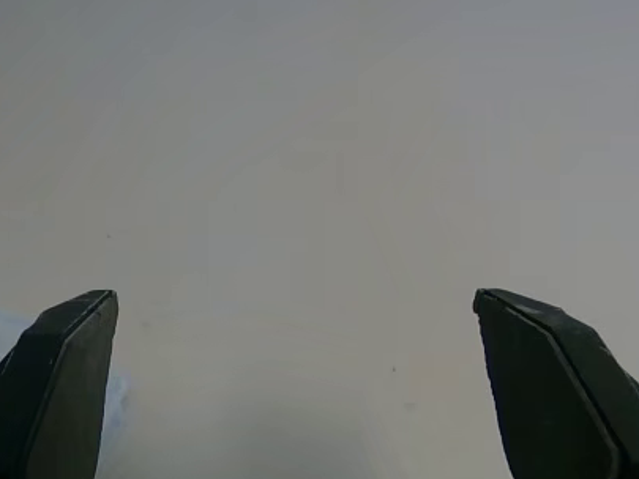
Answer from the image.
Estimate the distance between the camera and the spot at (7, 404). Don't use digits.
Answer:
Three inches.
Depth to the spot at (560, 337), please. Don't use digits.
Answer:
Four inches.
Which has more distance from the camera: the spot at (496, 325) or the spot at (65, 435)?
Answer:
The spot at (496, 325).
